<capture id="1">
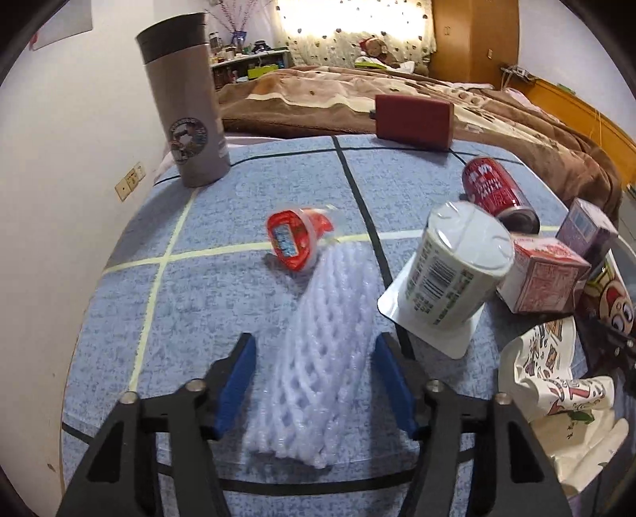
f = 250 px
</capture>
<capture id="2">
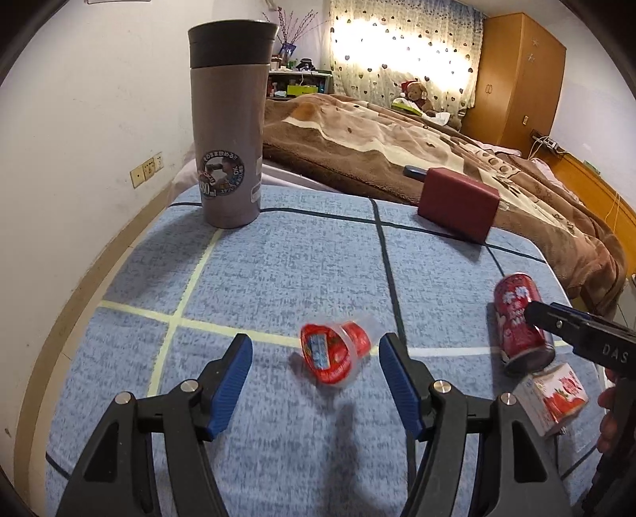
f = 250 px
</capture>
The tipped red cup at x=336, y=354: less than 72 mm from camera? No
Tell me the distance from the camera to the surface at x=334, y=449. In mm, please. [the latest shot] 111
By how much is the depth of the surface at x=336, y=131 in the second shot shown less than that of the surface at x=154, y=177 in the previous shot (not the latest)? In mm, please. 443
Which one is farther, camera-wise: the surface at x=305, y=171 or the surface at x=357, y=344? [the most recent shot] surface at x=305, y=171
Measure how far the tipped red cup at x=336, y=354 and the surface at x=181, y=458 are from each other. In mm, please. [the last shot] 105
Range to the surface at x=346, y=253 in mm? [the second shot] 223
